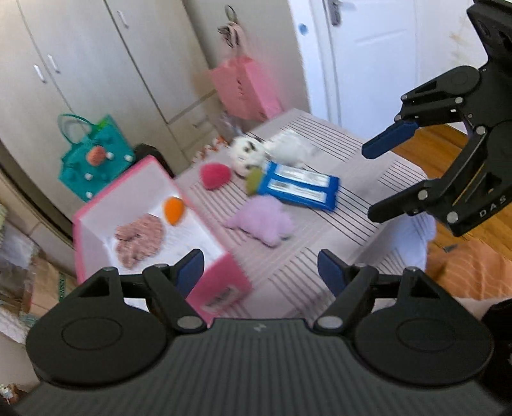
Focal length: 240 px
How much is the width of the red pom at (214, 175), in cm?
~6.2 cm
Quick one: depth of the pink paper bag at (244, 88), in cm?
~89.4 cm
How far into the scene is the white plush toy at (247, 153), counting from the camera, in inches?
~17.0 in
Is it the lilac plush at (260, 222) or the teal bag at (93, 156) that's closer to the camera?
the lilac plush
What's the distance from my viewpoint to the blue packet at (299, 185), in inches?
~15.3 in
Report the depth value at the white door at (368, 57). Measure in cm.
~80.9 cm
